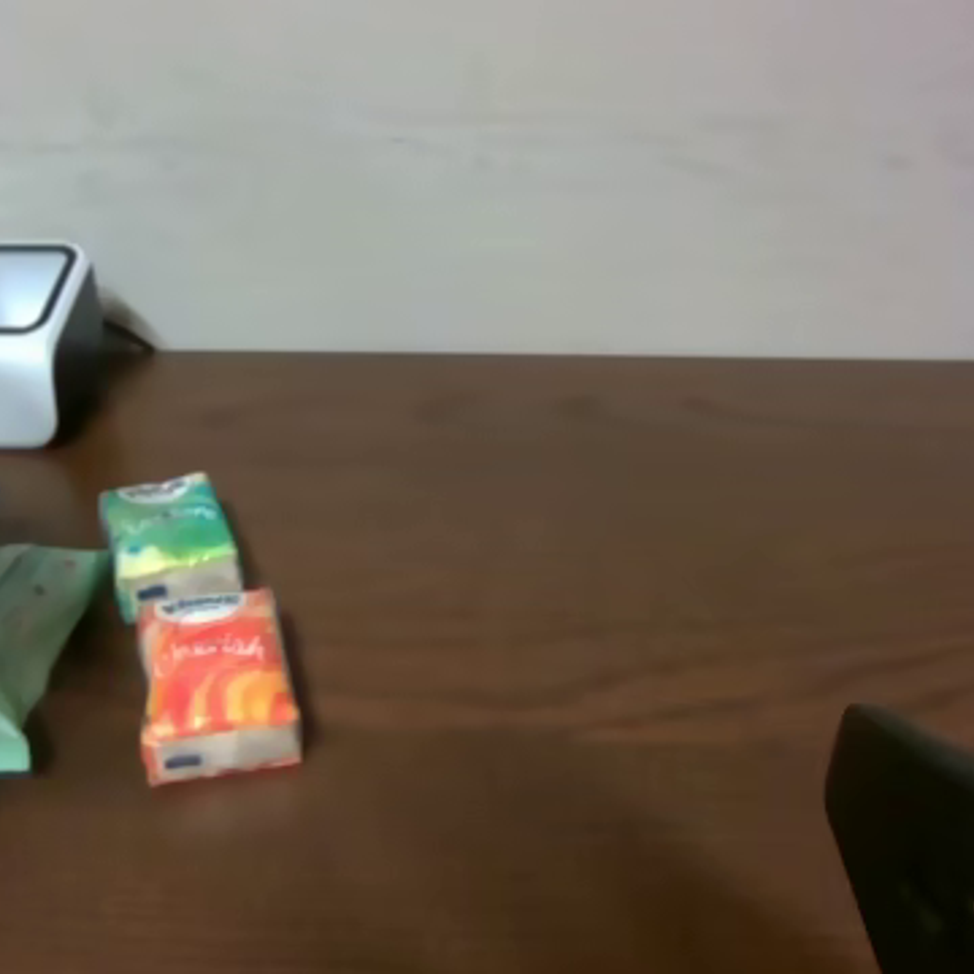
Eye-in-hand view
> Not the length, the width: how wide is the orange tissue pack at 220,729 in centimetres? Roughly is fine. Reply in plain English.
I'd put it at 5 centimeters.
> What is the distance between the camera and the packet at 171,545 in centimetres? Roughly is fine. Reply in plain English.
About 37 centimeters from the camera.
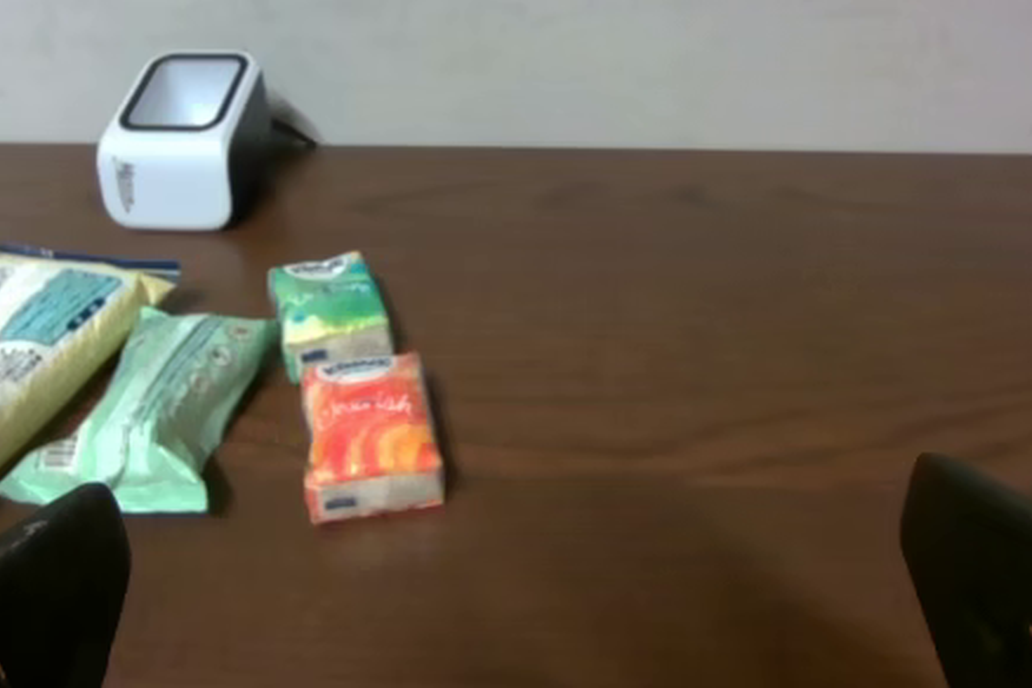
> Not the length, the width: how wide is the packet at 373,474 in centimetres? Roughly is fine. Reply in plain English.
I'd put it at 5 centimeters.
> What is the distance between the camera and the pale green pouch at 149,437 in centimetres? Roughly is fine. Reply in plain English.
About 29 centimeters from the camera.
